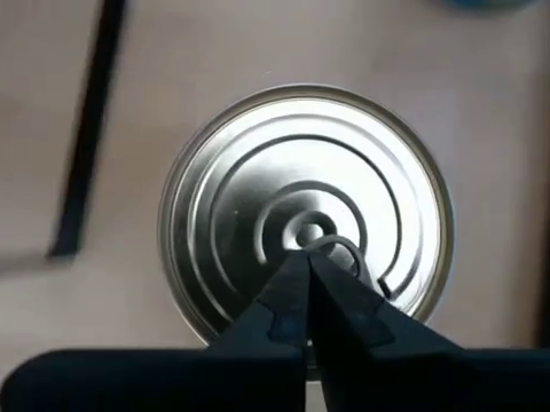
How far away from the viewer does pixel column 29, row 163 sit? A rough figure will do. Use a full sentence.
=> The camera is separated from pixel column 29, row 163 by 13 cm.
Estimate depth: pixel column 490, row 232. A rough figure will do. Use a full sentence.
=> The image puts pixel column 490, row 232 at a depth of 14 cm.
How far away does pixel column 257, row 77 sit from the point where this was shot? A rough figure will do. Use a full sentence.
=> Pixel column 257, row 77 has a depth from the camera of 14 cm.
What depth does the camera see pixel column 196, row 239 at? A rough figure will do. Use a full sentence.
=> From the viewpoint of this photo, pixel column 196, row 239 is 13 cm away.
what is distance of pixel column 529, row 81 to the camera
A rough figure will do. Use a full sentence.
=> In camera coordinates, pixel column 529, row 81 has a depth of 15 cm.
